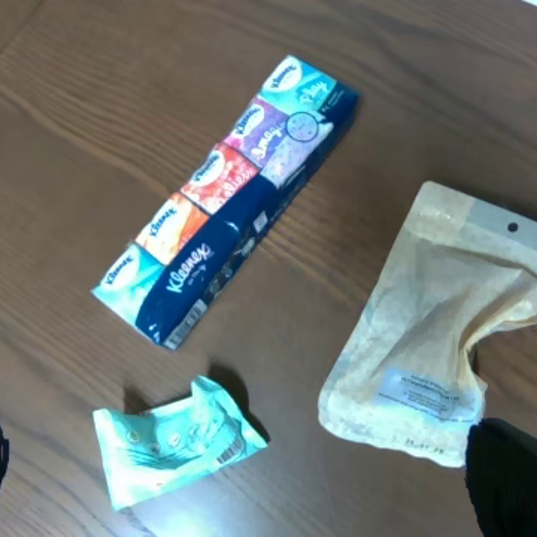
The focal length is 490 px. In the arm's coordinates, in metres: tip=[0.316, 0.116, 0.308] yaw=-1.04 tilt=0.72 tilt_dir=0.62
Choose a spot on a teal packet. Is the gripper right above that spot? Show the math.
Teal packet: at (169, 445)
Where the gripper would land: (262, 409)
Offset right in the image ≈ -0.073 m
Offset up in the image ≈ -0.027 m
Image right, in the arm's axes = (cos(yaw), sin(yaw)) = (cos(-1.04), sin(-1.04)) = (0.506, -0.862)
Image up, in the arm's axes = (-sin(yaw), cos(yaw)) = (0.862, 0.506)
Move = offset right * image right + offset up * image up = -0.073 * (0.506, -0.862) + (-0.027) * (0.862, 0.506) = (-0.060, 0.049) m
Target = tip + move = (0.316, 0.116) + (-0.060, 0.049) = (0.256, 0.165) m
Length of the move = sqrt((-0.060)^2 + 0.049^2) = 0.077 m
Lined up (within 0.02 m)? 0.077 >= 0.02, so no
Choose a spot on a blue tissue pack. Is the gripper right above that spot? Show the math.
Blue tissue pack: at (160, 290)
Where the gripper would land: (262, 409)
Offset right in the image ≈ -0.077 m
Offset up in the image ≈ 0.090 m
Image right, in the arm's axes = (cos(yaw), sin(yaw)) = (cos(-1.04), sin(-1.04)) = (0.506, -0.862)
Image up, in the arm's axes = (-sin(yaw), cos(yaw)) = (0.862, 0.506)
Move = offset right * image right + offset up * image up = -0.077 * (0.506, -0.862) + 0.090 * (0.862, 0.506) = (0.039, 0.112) m
Target = tip + move = (0.316, 0.116) + (0.039, 0.112) = (0.355, 0.228) m
Length of the move = sqrt(0.039^2 + 0.112^2) = 0.119 m
Lined up (within 0.02 m)? 0.119 >= 0.02, so no
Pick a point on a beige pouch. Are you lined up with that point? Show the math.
Beige pouch: at (485, 275)
Where the gripper would land: (262, 409)
Offset right in the image ≈ 0.174 m
Offset up in the image ≈ 0.102 m
Image right, in the arm's axes = (cos(yaw), sin(yaw)) = (cos(-1.04), sin(-1.04)) = (0.506, -0.862)
Image up, in the arm's axes = (-sin(yaw), cos(yaw)) = (0.862, 0.506)
Move = offset right * image right + offset up * image up = 0.174 * (0.506, -0.862) + 0.102 * (0.862, 0.506) = (0.176, -0.098) m
Target = tip + move = (0.316, 0.116) + (0.176, -0.098) = (0.492, 0.018) m
Length of the move = sqrt(0.176^2 + (-0.098)^2) = 0.201 m
Lined up (within 0.02 m)? 0.201 >= 0.02, so no
